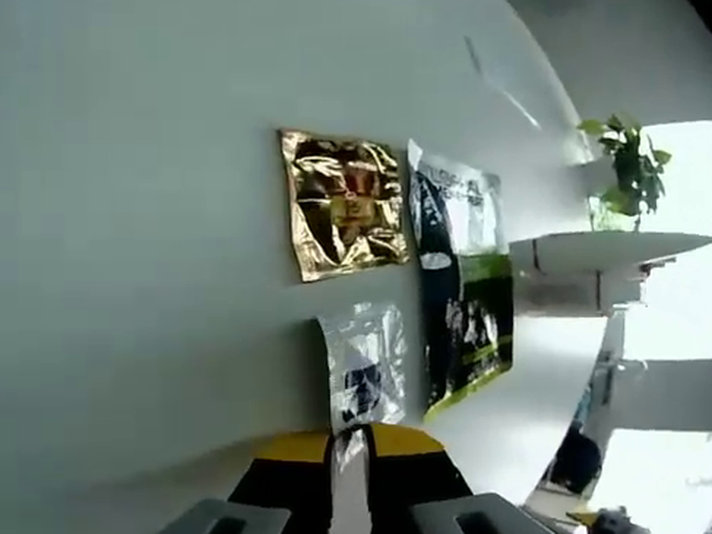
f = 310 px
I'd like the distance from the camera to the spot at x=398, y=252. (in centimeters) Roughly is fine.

Roughly 15 cm from the viewpoint.

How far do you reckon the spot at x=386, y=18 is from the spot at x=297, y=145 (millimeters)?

149 mm or so.

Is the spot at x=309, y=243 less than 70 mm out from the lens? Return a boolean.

false

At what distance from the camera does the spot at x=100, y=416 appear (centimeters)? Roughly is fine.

Approximately 6 cm.

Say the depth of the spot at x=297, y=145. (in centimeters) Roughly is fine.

The camera is 12 cm from the spot at x=297, y=145.

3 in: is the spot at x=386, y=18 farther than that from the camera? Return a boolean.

true

